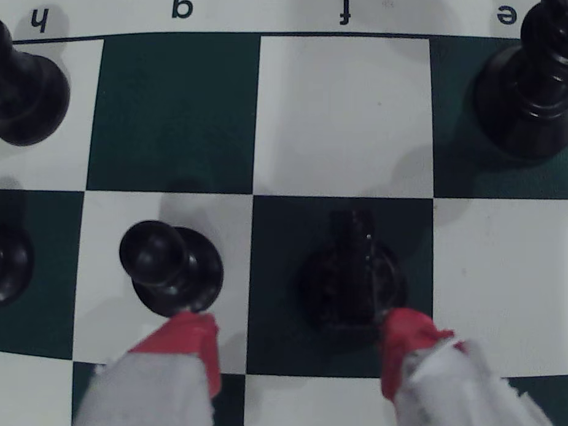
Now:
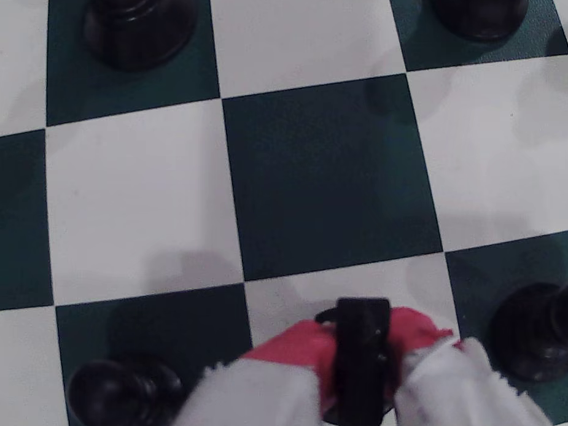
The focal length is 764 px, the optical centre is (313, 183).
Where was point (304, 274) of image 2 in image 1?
out of view
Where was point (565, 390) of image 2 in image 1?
out of view
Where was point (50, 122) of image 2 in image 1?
[437, 193]
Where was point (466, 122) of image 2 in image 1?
out of view
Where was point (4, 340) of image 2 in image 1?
[371, 406]
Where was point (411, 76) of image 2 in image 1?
out of view
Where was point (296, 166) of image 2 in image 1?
out of view
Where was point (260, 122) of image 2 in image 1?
out of view
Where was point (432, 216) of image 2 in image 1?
out of view
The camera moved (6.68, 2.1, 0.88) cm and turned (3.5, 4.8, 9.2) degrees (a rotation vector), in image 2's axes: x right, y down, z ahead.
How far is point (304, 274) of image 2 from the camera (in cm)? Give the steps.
In image 1: out of view, so can't triangulate
Depth ≈ 13.8 cm
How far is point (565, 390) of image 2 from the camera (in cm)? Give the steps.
In image 1: out of view, so can't triangulate
Depth ≈ 13.0 cm
